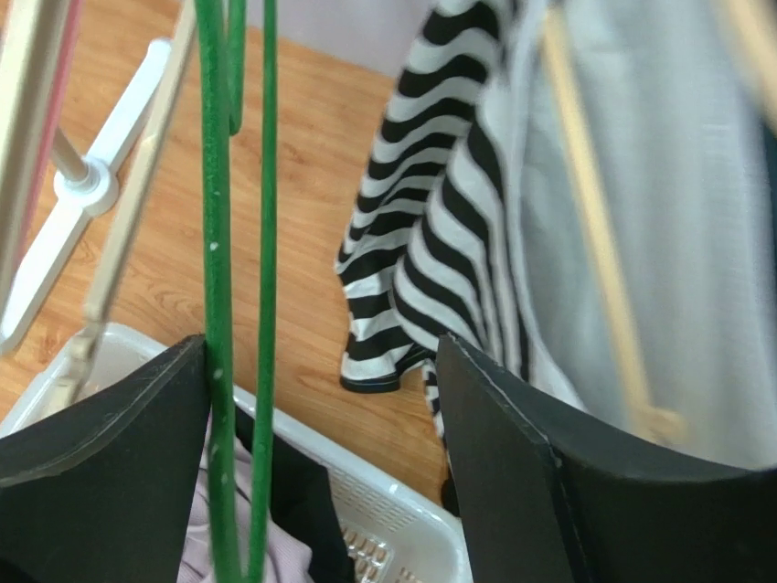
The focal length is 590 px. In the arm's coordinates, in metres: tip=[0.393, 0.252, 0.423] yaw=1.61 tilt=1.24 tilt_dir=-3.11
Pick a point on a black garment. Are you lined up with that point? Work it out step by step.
Black garment: pixel (303, 515)
Where the gripper would land if it went straight down: (318, 447)
Gap right in the picture ≈ -0.011 m
Gap up in the picture ≈ -0.047 m
Picture right, in the arm's axes = (cos(yaw), sin(yaw)) = (cos(1.61), sin(1.61)) = (-0.039, 0.999)
Picture up, in the arm's axes = (-sin(yaw), cos(yaw)) = (-0.999, -0.039)
Move = gap right · picture right + gap up · picture up = -0.011 · (-0.039, 0.999) + (-0.047) · (-0.999, -0.039) = (0.047, -0.009) m
Target = tip + move = (0.393, 0.252) + (0.047, -0.009) = (0.440, 0.243) m
Length of the move = √(0.047² + (-0.009)²) = 0.048 m
Lined up (within 0.02 m)? 0.048 ≥ 0.02, so no
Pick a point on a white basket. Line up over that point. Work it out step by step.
White basket: pixel (405, 538)
Where the gripper would land if it went straight down: (318, 447)
Gap right in the picture ≈ 0.070 m
Gap up in the picture ≈ -0.066 m
Picture right, in the arm's axes = (cos(yaw), sin(yaw)) = (cos(1.61), sin(1.61)) = (-0.039, 0.999)
Picture up, in the arm's axes = (-sin(yaw), cos(yaw)) = (-0.999, -0.039)
Move = gap right · picture right + gap up · picture up = 0.070 · (-0.039, 0.999) + (-0.066) · (-0.999, -0.039) = (0.063, 0.073) m
Target = tip + move = (0.393, 0.252) + (0.063, 0.073) = (0.456, 0.325) m
Length of the move = √(0.063² + 0.073²) = 0.096 m
Lined up before the move (within 0.02 m)? 0.096 ≥ 0.02, so no
